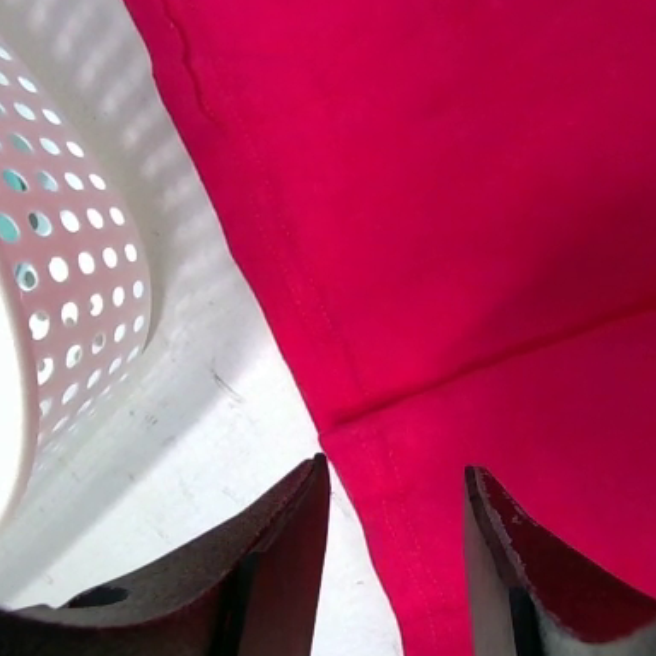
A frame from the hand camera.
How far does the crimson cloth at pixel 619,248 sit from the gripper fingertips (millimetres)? 90 mm
